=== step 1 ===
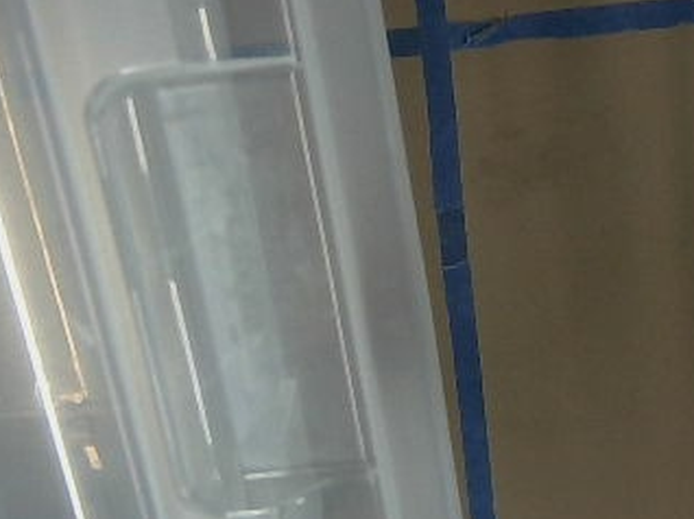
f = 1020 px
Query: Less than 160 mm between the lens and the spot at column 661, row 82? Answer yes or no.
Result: No
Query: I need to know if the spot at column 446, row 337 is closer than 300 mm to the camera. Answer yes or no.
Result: No
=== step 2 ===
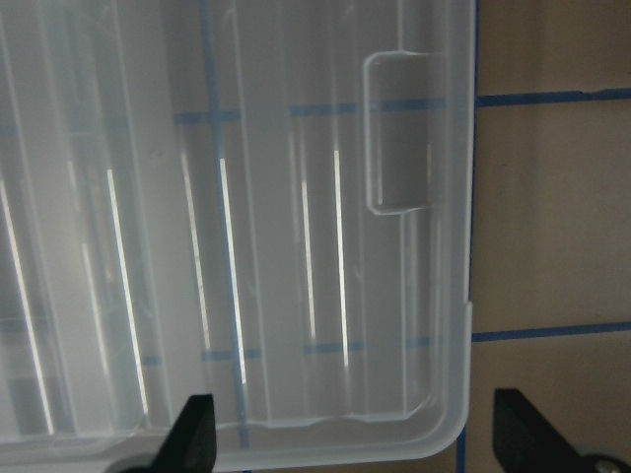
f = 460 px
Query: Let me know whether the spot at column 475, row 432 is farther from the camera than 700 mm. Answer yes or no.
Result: No
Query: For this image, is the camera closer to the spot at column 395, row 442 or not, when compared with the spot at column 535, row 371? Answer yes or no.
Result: Yes
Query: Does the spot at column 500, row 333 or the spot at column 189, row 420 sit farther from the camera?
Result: spot at column 500, row 333
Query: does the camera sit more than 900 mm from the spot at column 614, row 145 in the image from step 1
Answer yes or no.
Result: No
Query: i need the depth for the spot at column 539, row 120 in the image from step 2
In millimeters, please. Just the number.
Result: 433
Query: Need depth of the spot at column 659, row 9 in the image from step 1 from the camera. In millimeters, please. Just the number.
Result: 338
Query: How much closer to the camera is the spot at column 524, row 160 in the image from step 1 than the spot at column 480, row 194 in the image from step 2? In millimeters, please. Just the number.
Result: 88
